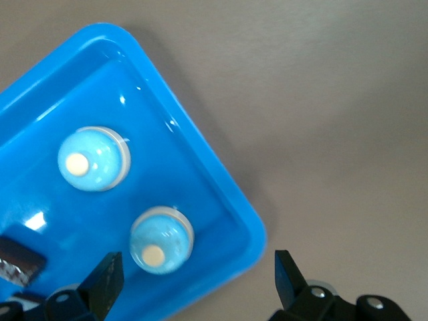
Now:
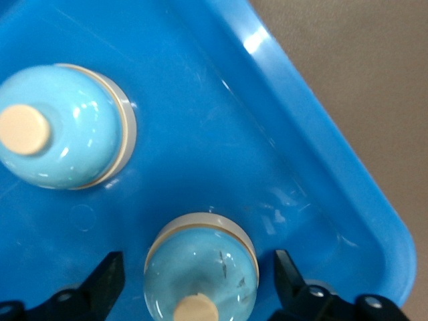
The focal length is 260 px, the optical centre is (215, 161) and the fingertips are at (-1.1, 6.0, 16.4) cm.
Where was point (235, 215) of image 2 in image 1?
[182, 209]
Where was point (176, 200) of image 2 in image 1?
[151, 198]
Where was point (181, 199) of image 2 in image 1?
[154, 197]
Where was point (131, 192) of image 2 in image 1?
[127, 192]
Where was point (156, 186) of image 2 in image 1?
[142, 189]
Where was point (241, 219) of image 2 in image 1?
[186, 211]
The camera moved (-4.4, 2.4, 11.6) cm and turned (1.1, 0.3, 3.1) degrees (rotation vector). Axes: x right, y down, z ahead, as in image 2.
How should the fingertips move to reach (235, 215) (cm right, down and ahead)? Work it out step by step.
In image 1: (182, 209)
Lens distortion: small
Corrected for the turn = (182, 209) rotated by (-1.1, -0.3, -3.1) degrees = (183, 216)
Shift in x = 183 - 235 = -52 px
Pixels from centre = 183 - 215 = -32 px
Depth = (focal length * move right - pixels from centre * move ahead) / shift = (260 * (-4.4) - (-32) * 11.6) / (-52) = (-1144 - (-371.2)) / (-52) = -772.8 / (-52) = 14.9 cm
Right of the camera = (x - centre x) * depth / focal length = (235 - 215) * 14.9 / 260 = 1.1 cm
Down from the camera = (y - centre y) * depth / focal length = (215 - 161) * 14.9 / 260 = 3.1 cm
From the fingertips = (right, down, depth) - fingertips = (1.1, 3.1, 14.9) - (-1.1, 6.0, 16.4) = (2.2, -2.9, -1.5) cm
Between the fingers? no
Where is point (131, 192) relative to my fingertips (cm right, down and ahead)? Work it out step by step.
In image 1: (127, 192)
Lens distortion: small
Corrected for the turn = (127, 192) rotated by (-1.1, -0.3, -3.1) degrees = (127, 202)
Shift in y = 202 - 192 = 10 px
Pixels from centre = 202 - 161 = 41 px
Depth = (focal length * move down - pixels from centre * move ahead) / shift = (260 * 2.4 - 41 * 11.6) / 10 = (624 - 475.6) / 10 = 148.4 / 10 = 14.8 cm
Right of the camera = (x - centre x) * depth / focal length = (131 - 215) * 14.8 / 260 = -4.8 cm
Down from the camera = (y - centre y) * depth / focal length = (192 - 161) * 14.8 / 260 = 1.8 cm
From the fingertips = (right, down, depth) - fingertips = (-4.8, 1.8, 14.8) - (-1.1, 6.0, 16.4) = (-3.7, -4.2, -1.6) cm
Between the fingers? no
